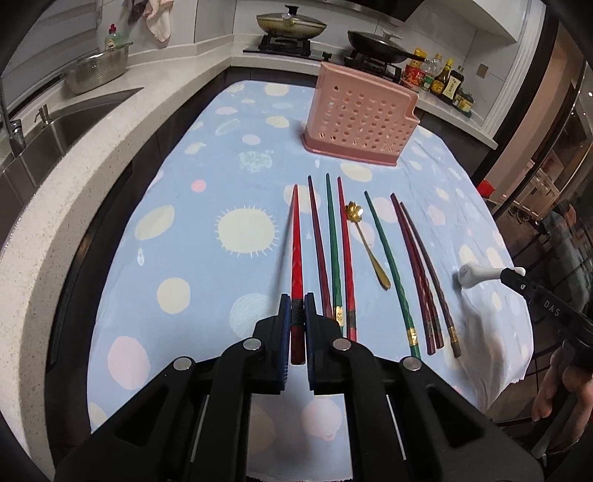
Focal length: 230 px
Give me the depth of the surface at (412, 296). 23.5 cm
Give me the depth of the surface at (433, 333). 21.1 cm
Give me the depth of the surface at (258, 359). 7.0 cm
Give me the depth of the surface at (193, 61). 49.3 cm
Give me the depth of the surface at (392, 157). 38.1 cm
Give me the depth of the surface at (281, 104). 45.3 cm
